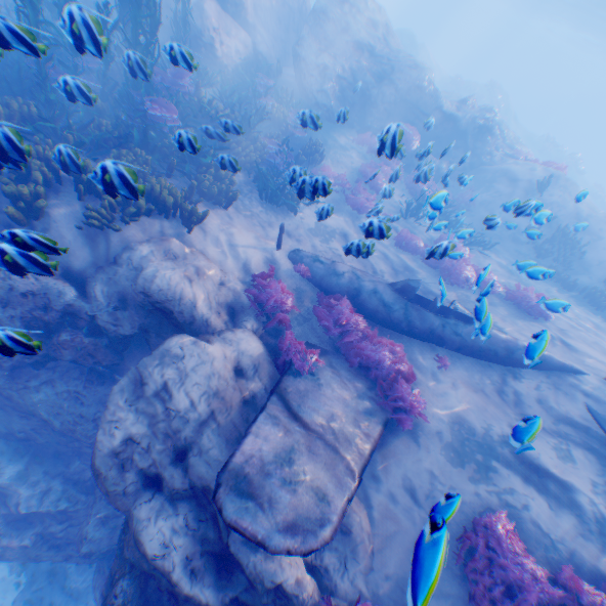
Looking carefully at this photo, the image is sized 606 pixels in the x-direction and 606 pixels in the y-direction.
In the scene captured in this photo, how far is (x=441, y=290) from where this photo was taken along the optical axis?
5.69m

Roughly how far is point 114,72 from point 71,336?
9.44 metres

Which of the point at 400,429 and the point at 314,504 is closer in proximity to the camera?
the point at 314,504

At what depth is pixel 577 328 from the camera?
10.7m

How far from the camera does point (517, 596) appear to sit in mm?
4721

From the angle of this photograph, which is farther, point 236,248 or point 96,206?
point 236,248

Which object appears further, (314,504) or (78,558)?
(78,558)

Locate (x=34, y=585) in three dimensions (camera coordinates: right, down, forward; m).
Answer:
(-9.81, 10.31, 11.96)

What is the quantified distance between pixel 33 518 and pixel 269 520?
8.43 meters

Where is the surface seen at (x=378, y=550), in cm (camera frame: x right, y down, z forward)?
(130, 426, 557)

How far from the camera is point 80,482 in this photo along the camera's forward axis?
9071 millimetres

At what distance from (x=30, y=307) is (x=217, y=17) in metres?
14.0

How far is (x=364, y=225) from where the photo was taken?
5.39 meters

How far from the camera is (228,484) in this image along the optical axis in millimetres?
4376

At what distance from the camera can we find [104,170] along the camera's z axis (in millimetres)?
4365

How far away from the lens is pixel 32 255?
4011 mm

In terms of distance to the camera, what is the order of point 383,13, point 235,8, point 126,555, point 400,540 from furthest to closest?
point 383,13 > point 235,8 > point 400,540 > point 126,555

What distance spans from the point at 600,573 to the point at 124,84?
48.6 ft

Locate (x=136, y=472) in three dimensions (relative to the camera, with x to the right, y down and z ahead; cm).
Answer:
(-285, 291, 562)

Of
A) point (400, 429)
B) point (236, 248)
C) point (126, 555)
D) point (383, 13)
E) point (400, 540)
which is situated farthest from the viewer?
point (383, 13)

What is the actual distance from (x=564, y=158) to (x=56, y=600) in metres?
48.8

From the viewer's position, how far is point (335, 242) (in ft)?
36.2

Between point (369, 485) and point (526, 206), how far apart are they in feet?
20.9
